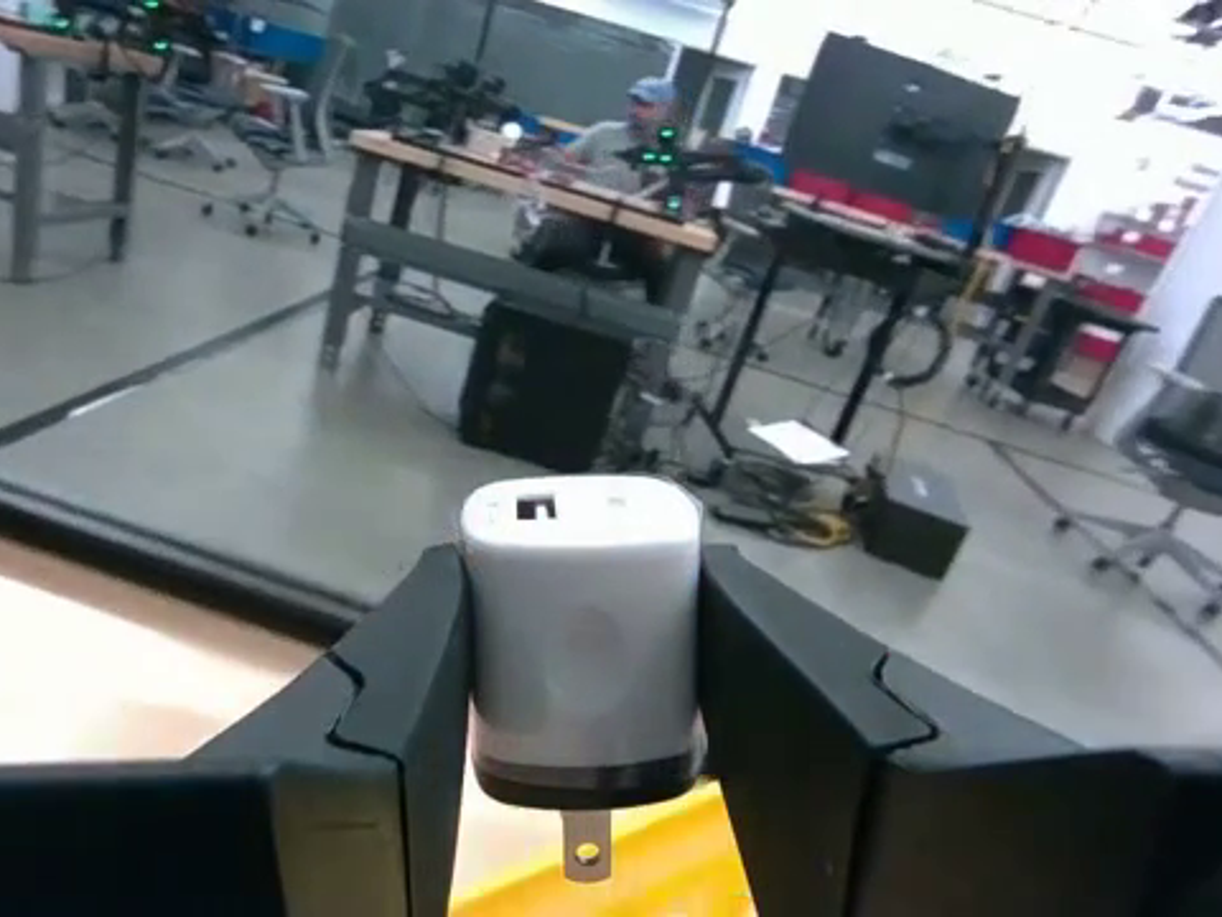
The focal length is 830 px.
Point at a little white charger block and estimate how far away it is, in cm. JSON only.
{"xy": [579, 625], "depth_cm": 9.9}
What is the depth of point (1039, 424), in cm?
489.2
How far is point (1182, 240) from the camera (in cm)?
476.6
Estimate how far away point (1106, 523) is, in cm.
372.0
